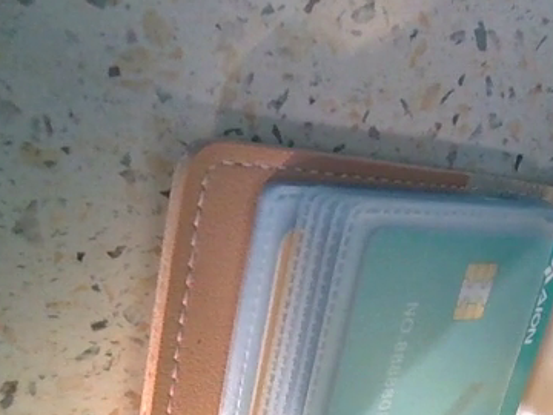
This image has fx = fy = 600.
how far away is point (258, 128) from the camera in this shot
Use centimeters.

Around 9 centimeters

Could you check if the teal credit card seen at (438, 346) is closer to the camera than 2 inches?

No

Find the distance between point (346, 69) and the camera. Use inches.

Around 4 inches

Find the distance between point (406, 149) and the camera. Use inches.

Around 4 inches

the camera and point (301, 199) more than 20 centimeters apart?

No

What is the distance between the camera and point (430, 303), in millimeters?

Around 101 millimeters

